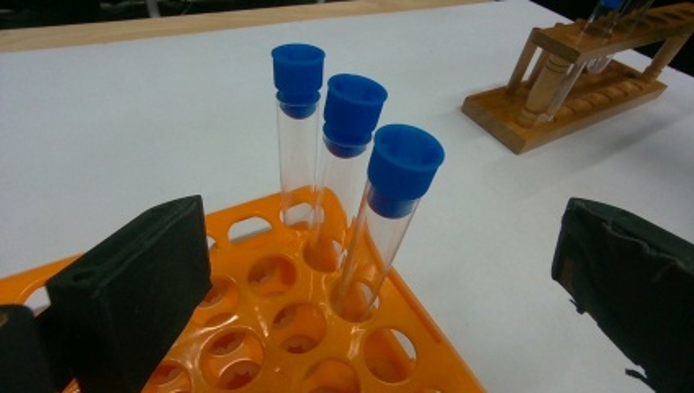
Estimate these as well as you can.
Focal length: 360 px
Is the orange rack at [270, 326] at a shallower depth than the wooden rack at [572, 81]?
yes
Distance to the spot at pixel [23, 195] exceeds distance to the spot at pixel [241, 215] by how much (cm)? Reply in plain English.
The camera's distance to the spot at pixel [23, 195] is greater than its distance to the spot at pixel [241, 215] by 5.2 cm.
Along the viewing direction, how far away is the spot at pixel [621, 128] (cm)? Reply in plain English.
The distance between the lens and the spot at pixel [621, 128] is 33.3 cm.
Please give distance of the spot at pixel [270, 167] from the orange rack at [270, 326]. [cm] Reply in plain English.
A straight line from the spot at pixel [270, 167] to the orange rack at [270, 326] would be 14.0 cm long.
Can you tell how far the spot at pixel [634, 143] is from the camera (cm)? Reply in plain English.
The image puts the spot at pixel [634, 143] at a depth of 31.8 cm.
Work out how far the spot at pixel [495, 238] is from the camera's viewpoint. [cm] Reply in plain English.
In this image, the depth of the spot at pixel [495, 238] is roughly 22.3 cm.
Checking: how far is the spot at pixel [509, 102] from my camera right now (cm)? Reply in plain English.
The range from the camera to the spot at pixel [509, 102] is 31.0 cm.
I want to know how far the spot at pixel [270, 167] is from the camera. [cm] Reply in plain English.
In camera coordinates, the spot at pixel [270, 167] has a depth of 24.1 cm.
